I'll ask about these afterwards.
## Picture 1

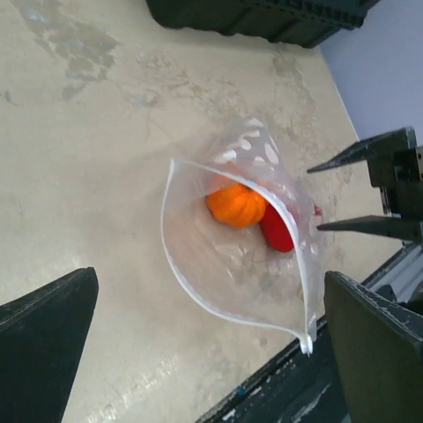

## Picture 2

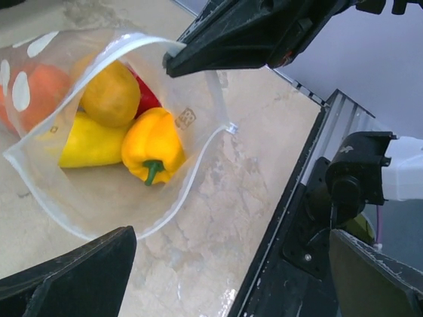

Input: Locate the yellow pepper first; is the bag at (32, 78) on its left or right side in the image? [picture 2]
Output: left
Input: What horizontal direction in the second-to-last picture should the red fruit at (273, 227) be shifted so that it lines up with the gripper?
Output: left
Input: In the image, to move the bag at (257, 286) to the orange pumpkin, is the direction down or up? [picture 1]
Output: up
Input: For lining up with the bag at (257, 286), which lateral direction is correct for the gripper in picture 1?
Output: right
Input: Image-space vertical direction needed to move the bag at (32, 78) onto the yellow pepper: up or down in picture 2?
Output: down
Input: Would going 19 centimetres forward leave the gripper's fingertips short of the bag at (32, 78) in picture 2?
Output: no
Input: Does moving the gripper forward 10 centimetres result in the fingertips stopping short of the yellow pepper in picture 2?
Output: yes
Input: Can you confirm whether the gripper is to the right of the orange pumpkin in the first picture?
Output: no
